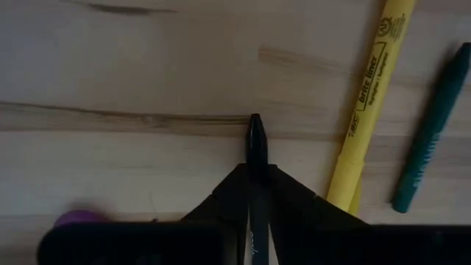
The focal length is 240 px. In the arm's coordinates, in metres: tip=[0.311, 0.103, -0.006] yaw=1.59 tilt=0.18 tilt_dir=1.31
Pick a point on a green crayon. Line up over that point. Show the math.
Green crayon: at (431, 140)
Spot straight below the gripper: (255, 168)
Offset right in the picture: about 0.085 m
Offset up in the picture: about 0.012 m
Picture right, in the arm's axes = (cos(yaw), sin(yaw)) = (cos(1.59), sin(1.59)) = (-0.019, 1.000)
Picture up, in the arm's axes = (-sin(yaw), cos(yaw)) = (-1.000, -0.019)
Move = offset right * picture right + offset up * picture up = 0.085 * (-0.019, 1.000) + 0.012 * (-1.000, -0.019) = (-0.014, 0.085) m
Goal = tip + move = (0.311, 0.103) + (-0.014, 0.085) = (0.297, 0.188) m
Length of the move = sqrt((-0.014)^2 + 0.085^2) = 0.086 m
Lined up before moving (within 0.02 m)? 0.086 >= 0.02, so no
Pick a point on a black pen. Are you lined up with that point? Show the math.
Black pen: at (256, 143)
Spot straight below the gripper: (255, 168)
Offset right in the picture: about -0.002 m
Offset up in the picture: about 0.016 m
Picture right, in the arm's axes = (cos(yaw), sin(yaw)) = (cos(1.59), sin(1.59)) = (-0.019, 1.000)
Picture up, in the arm's axes = (-sin(yaw), cos(yaw)) = (-1.000, -0.019)
Move = offset right * picture right + offset up * picture up = -0.002 * (-0.019, 1.000) + 0.016 * (-1.000, -0.019) = (-0.016, -0.002) m
Goal = tip + move = (0.311, 0.103) + (-0.016, -0.002) = (0.295, 0.101) m
Length of the move = sqrt((-0.016)^2 + (-0.002)^2) = 0.016 m
Lined up (within 0.02 m)? 0.016 < 0.02, so yes
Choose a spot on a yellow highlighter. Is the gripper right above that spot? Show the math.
Yellow highlighter: at (368, 96)
Spot straight below the gripper: (255, 168)
Offset right in the picture: about 0.046 m
Offset up in the picture: about 0.035 m
Picture right, in the arm's axes = (cos(yaw), sin(yaw)) = (cos(1.59), sin(1.59)) = (-0.019, 1.000)
Picture up, in the arm's axes = (-sin(yaw), cos(yaw)) = (-1.000, -0.019)
Move = offset right * picture right + offset up * picture up = 0.046 * (-0.019, 1.000) + 0.035 * (-1.000, -0.019) = (-0.036, 0.045) m
Goal = tip + move = (0.311, 0.103) + (-0.036, 0.045) = (0.275, 0.148) m
Length of the move = sqrt((-0.036)^2 + 0.045^2) = 0.058 m
Lined up (within 0.02 m)? 0.058 >= 0.02, so no
